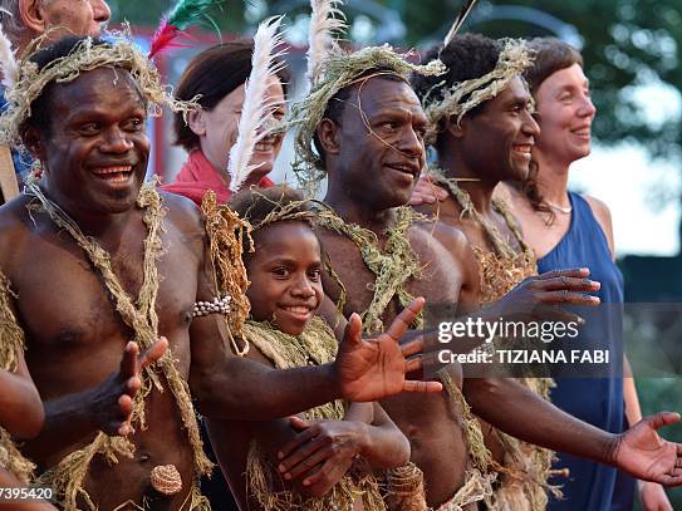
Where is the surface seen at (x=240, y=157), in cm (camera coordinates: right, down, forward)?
(-32, -31, 1050)

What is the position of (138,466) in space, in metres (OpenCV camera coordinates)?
(-0.53, 0.56, 8.62)

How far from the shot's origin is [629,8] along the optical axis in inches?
1580

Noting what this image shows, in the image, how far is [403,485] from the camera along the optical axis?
33.3 feet

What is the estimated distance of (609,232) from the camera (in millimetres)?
14667

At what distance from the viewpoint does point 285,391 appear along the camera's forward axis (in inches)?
350

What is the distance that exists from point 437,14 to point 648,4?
2.59 m

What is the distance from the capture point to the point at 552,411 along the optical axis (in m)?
11.3

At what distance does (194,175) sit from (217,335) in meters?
2.94

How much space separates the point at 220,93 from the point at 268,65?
173cm

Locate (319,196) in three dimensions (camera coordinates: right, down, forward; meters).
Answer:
(-0.07, -0.20, 11.16)

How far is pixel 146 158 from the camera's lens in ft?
28.4

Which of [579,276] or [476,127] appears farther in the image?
[476,127]

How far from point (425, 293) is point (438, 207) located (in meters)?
1.30

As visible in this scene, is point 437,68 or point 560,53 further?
point 560,53

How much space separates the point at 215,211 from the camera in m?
9.30

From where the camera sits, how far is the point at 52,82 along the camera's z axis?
8.61 m

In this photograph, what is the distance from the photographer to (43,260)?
8.39 metres

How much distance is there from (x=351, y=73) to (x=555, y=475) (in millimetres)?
3255

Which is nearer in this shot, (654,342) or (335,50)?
(335,50)

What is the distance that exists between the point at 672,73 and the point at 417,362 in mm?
32106

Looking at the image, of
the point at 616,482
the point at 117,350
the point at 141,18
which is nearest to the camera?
the point at 117,350

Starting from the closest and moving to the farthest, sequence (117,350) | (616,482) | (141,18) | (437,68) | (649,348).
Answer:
(117,350) → (437,68) → (616,482) → (649,348) → (141,18)
